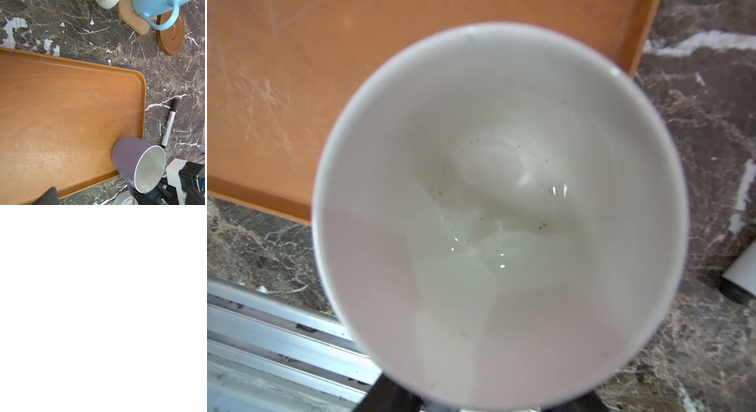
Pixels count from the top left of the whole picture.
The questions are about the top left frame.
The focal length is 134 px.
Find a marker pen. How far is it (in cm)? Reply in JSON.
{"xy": [169, 123], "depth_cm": 40.0}
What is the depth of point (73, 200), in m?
0.267
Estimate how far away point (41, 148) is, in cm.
21.6
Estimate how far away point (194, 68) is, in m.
0.453
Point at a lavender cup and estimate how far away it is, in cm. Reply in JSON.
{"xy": [128, 161], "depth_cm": 24.2}
